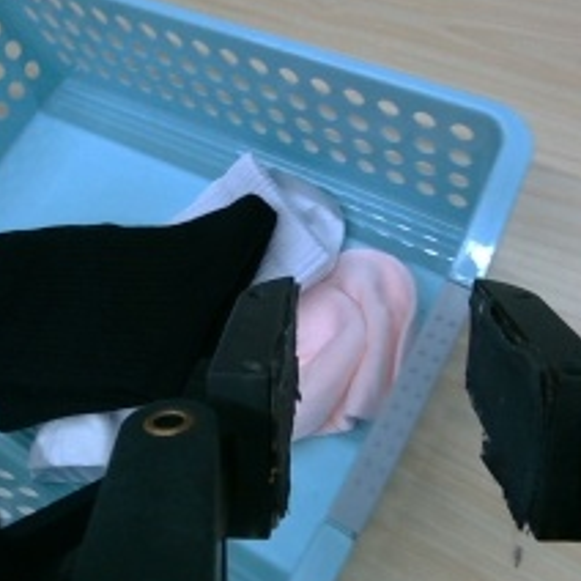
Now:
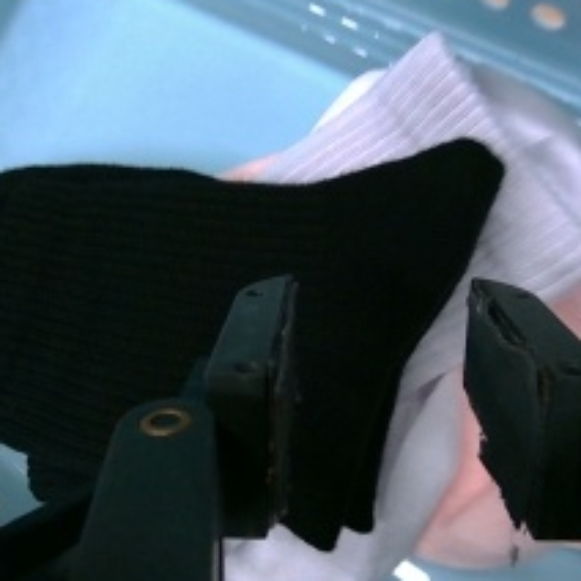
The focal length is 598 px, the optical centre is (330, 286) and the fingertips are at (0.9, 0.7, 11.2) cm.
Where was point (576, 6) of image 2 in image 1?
[319, 140]
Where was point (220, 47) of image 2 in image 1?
[136, 166]
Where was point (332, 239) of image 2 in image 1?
[188, 253]
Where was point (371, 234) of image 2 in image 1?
[208, 248]
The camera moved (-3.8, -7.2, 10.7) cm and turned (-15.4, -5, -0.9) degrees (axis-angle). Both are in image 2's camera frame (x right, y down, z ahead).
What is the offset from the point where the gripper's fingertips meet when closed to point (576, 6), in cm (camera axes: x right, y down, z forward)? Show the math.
In image 1: (319, 140)
Lens distortion: small
Corrected for the turn = (319, 140) rotated by (15.4, 5, 0.9) degrees = (377, -48)
Disparity in x = 377 - 576 = -199 px
Pixels from centre = 377 - 330 = 47 px
Depth = (focal length * move right - pixels from centre * move ahead) / disparity = (598 * (-3.8) - 47 * 10.7) / (-199) = (-2272.4 - 502.9) / (-199) = -2775.3 / (-199) = 13.9 cm
Right of the camera = (x - centre x) * depth / focal length = (576 - 330) * 13.9 / 598 = 5.7 cm
Down from the camera = (y - centre y) * depth / focal length = (6 - 286) * 13.9 / 598 = -6.5 cm
Offset = (right, down, depth) - fingertips = (5.7, -6.5, 13.9) - (0.9, 0.7, 11.2) = (4.8, -7.2, 2.7) cm
Is that point where the fingertips would close? no
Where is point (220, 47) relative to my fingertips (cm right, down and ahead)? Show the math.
In image 1: (136, 166)
Lens distortion: small
Corrected for the turn = (136, 166) rotated by (15.4, 5, 0.9) degrees = (180, -13)
Disparity in y = -13 - 47 = -60 px
Pixels from centre = -13 - 286 = -299 px
Depth = (focal length * move down - pixels from centre * move ahead) / disparity = (598 * (-7.2) - (-299) * 10.7) / (-60) = (-4305.6 - (-3199.3)) / (-60) = -1106.3 / (-60) = 18.4 cm
Right of the camera = (x - centre x) * depth / focal length = (220 - 330) * 18.4 / 598 = -3.4 cm
Down from the camera = (y - centre y) * depth / focal length = (47 - 286) * 18.4 / 598 = -7.4 cm
Offset = (right, down, depth) - fingertips = (-3.4, -7.4, 18.4) - (0.9, 0.7, 11.2) = (-4.3, -8.1, 7.2) cm
Is that point where the fingertips would close? no
